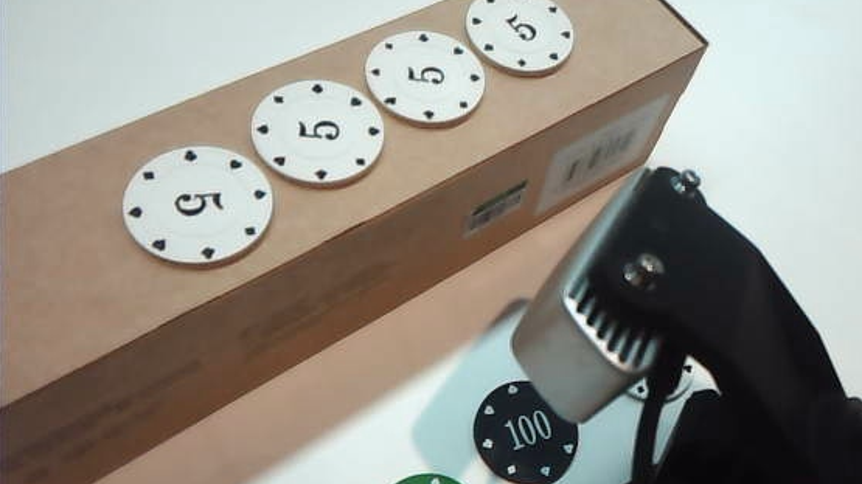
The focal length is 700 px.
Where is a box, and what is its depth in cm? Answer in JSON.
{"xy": [128, 345], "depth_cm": 17.9}
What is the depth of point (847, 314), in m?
0.305
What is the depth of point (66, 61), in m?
0.287
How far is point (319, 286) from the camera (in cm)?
21.7
